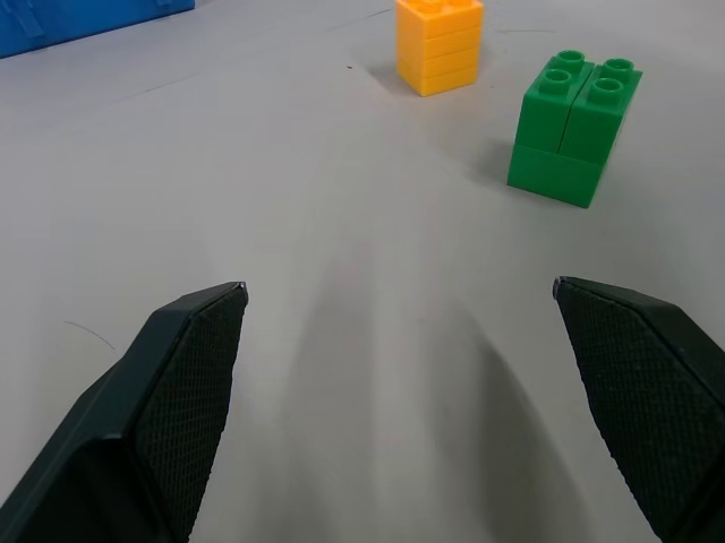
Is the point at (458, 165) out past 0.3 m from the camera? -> Nope.
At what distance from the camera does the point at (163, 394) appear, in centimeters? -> ~6.2 cm.
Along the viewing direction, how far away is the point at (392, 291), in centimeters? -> ~14.2 cm.
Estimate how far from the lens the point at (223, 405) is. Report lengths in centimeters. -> ~8.3 cm.
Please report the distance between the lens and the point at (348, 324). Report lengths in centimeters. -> ~13.4 cm.
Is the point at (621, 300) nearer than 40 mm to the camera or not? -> Nope.
